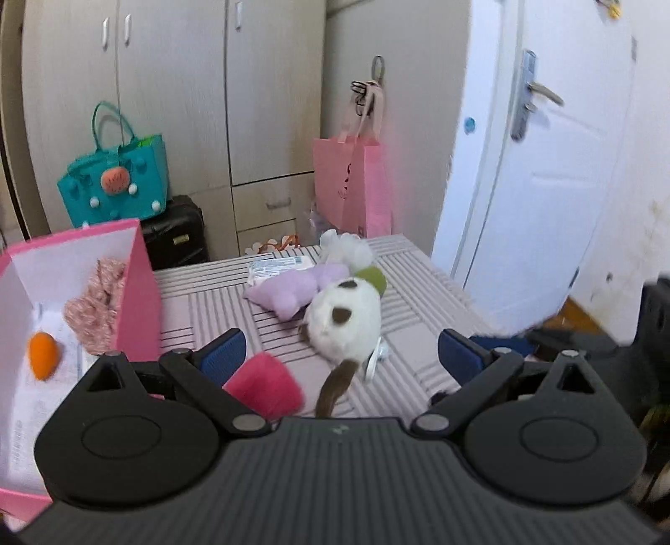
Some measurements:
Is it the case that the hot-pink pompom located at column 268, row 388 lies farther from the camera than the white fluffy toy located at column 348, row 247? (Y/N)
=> N
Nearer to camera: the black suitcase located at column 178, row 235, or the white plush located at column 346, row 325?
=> the white plush
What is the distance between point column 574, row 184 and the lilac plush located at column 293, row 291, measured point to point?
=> 0.999 m
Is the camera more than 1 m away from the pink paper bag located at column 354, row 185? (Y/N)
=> N
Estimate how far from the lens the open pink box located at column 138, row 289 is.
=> 0.243 m
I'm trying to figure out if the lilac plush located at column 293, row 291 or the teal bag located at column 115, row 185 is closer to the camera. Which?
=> the lilac plush
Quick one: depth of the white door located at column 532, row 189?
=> 0.719 m
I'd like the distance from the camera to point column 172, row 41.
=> 0.672 m
